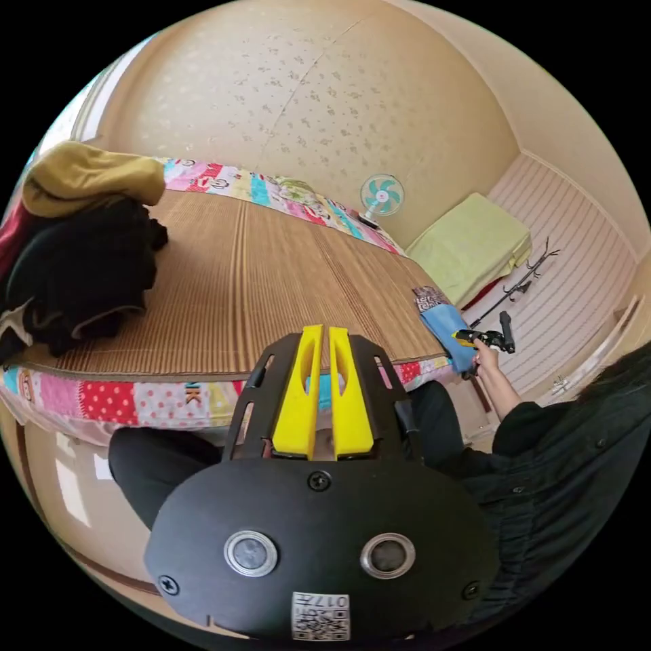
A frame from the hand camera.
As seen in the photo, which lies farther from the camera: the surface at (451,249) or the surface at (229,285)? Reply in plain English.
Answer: I'd go with the surface at (451,249).
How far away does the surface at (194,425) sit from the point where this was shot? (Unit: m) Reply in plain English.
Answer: About 0.25 m.
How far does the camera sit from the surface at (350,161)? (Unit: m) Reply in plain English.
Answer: Depth: 1.22 m.
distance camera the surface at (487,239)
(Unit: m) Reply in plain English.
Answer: The camera is 1.44 m from the surface at (487,239).
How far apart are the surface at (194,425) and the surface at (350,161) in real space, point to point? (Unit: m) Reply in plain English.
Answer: approx 1.91 m
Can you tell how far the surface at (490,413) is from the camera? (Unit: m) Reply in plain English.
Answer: Around 1.91 m.
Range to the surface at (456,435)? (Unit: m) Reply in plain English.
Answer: Approximately 0.47 m.
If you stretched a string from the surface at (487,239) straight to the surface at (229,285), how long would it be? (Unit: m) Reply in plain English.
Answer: Somewhere around 2.33 m.
